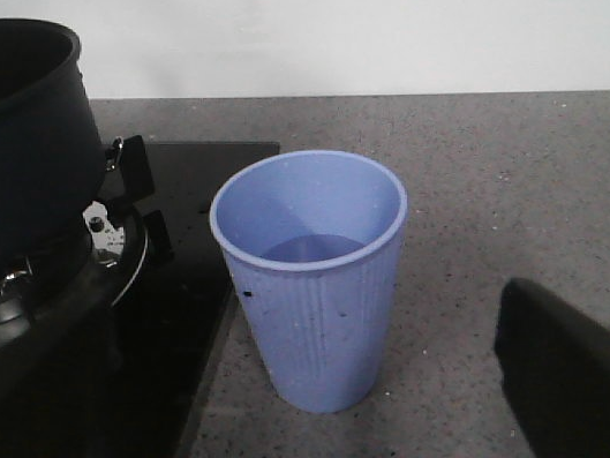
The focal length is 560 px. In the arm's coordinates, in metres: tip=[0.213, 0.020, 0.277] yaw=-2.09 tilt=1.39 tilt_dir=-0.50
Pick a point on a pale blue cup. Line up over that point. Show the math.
Pale blue cup: pixel (315, 273)
Spot straight below the gripper: below the image
Error right in the image ≈ -0.005 m
Error up in the image ≈ 0.072 m
Image right, in the arm's axes = (cos(yaw), sin(yaw)) = (cos(-2.09), sin(-2.09)) = (-0.496, -0.868)
Image up, in the arm's axes = (-sin(yaw), cos(yaw)) = (0.868, -0.496)
Move = error right * image right + error up * image up = -0.005 * (-0.496, -0.868) + 0.072 * (0.868, -0.496) = (0.065, -0.031) m
Target = tip + move = (0.213, 0.020) + (0.065, -0.031) = (0.278, -0.011) m
Length of the move = sqrt(0.065^2 + (-0.031)^2) = 0.072 m
Lined up already (within 0.02 m)? 0.072 >= 0.02, so no
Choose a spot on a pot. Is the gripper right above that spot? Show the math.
Pot: pixel (2, 141)
Spot straight below the gripper: below the image
Error right in the image ≈ -0.140 m
Error up in the image ≈ 0.142 m
Image right, in the arm's axes = (cos(yaw), sin(yaw)) = (cos(-2.09), sin(-2.09)) = (-0.496, -0.868)
Image up, in the arm's axes = (-sin(yaw), cos(yaw)) = (0.868, -0.496)
Move = error right * image right + error up * image up = -0.140 * (-0.496, -0.868) + 0.142 * (0.868, -0.496) = (0.193, 0.051) m
Target = tip + move = (0.213, 0.020) + (0.193, 0.051) = (0.406, 0.071) m
Length of the move = sqrt(0.193^2 + 0.051^2) = 0.200 m
Lined up (within 0.02 m)? 0.200 >= 0.02, so no
